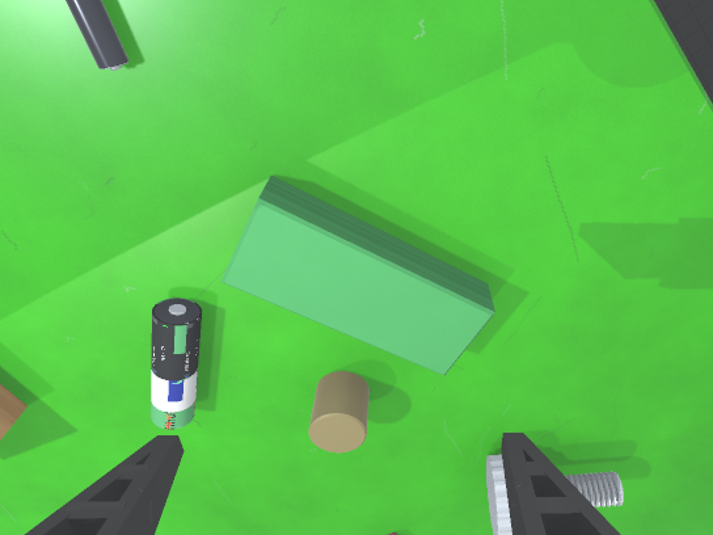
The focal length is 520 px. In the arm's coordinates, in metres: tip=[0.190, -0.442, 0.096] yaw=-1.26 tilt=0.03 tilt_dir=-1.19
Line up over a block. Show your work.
Block: pixel (357, 278)
Where the gripper would land: (372, 171)
Error right in the image ~ -0.008 m
Error up in the image ~ -0.036 m
Image right, in the arm's axes = (cos(yaw), sin(yaw)) = (cos(-1.26), sin(-1.26)) = (0.306, -0.952)
Image up, in the arm's axes = (-sin(yaw), cos(yaw)) = (0.952, 0.306)
Move = error right * image right + error up * image up = -0.008 * (0.306, -0.952) + (-0.036) * (0.952, 0.306) = (-0.037, -0.003) m
Goal = tip + move = (0.190, -0.442) + (-0.037, -0.003) = (0.153, -0.445) m
Distance to move = sqrt((-0.037)**2 + (-0.003)**2) = 0.037 m
Lined up before the move (within 0.02 m)? 0.037 >= 0.02, so no
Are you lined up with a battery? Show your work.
Battery: pixel (84, 1)
Where the gripper would land: (372, 171)
Error right in the image ~ -0.091 m
Error up in the image ~ 0.063 m
Image right, in the arm's axes = (cos(yaw), sin(yaw)) = (cos(-1.26), sin(-1.26)) = (0.306, -0.952)
Image up, in the arm's axes = (-sin(yaw), cos(yaw)) = (0.952, 0.306)
Move = error right * image right + error up * image up = -0.091 * (0.306, -0.952) + 0.063 * (0.952, 0.306) = (0.032, 0.106) m
Goal = tip + move = (0.190, -0.442) + (0.032, 0.106) = (0.222, -0.336) m
Distance to move = sqrt(0.032**2 + 0.106**2) = 0.111 m
Lined up (within 0.02 m)? 0.111 >= 0.02, so no
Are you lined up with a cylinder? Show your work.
Cylinder: pixel (340, 412)
Where the gripper would land: (372, 171)
Error right in the image ~ -0.020 m
Error up in the image ~ -0.111 m
Image right, in the arm's axes = (cos(yaw), sin(yaw)) = (cos(-1.26), sin(-1.26)) = (0.306, -0.952)
Image up, in the arm's axes = (-sin(yaw), cos(yaw)) = (0.952, 0.306)
Move = error right * image right + error up * image up = -0.020 * (0.306, -0.952) + (-0.111) * (0.952, 0.306) = (-0.112, -0.015) m
Goal = tip + move = (0.190, -0.442) + (-0.112, -0.015) = (0.078, -0.457) m
Distance to move = sqrt((-0.112)**2 + (-0.015)**2) = 0.113 m
Lined up (within 0.02 m)? 0.113 >= 0.02, so no
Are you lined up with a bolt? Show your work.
Bolt: pixel (590, 485)
Where the gripper would land: (372, 171)
Error right in the image ~ 0.118 m
Error up in the image ~ -0.182 m
Image right, in the arm's axes = (cos(yaw), sin(yaw)) = (cos(-1.26), sin(-1.26)) = (0.306, -0.952)
Image up, in the arm's axes = (-sin(yaw), cos(yaw)) = (0.952, 0.306)
Move = error right * image right + error up * image up = 0.118 * (0.306, -0.952) + (-0.182) * (0.952, 0.306) = (-0.137, -0.168) m
Goal = tip + move = (0.190, -0.442) + (-0.137, -0.168) = (0.053, -0.610) m
Distance to move = sqrt((-0.137)**2 + (-0.168)**2) = 0.217 m
Lined up (within 0.02 m)? 0.217 >= 0.02, so no
